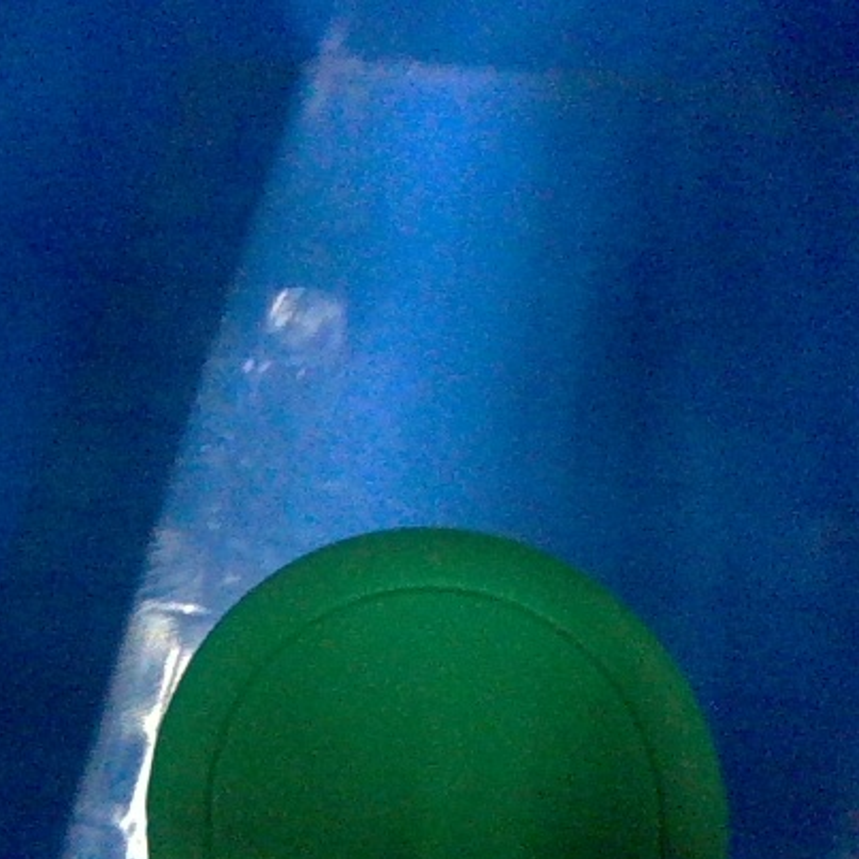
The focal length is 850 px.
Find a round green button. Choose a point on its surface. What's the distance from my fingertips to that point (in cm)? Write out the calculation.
Where the fingertips would meet: pixel (405, 722), depth ≈ 10.1 cm
Round green button: pixel (435, 789), depth ≈ 6.6 cm
Forward = object depth - fingertip depth = 6.6 - 10.1 = -3.5 cm
Right of the fingertips ≈ -0.1 cm
Down from the fingertips ≈ -0.3 cm
Distance = √(forward² + right² + down²) = √((-3.5)² + (-0.1)² + (-0.3)²) = 3.5 cm
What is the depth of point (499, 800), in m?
0.063
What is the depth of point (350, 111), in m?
0.314
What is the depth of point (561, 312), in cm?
27.3
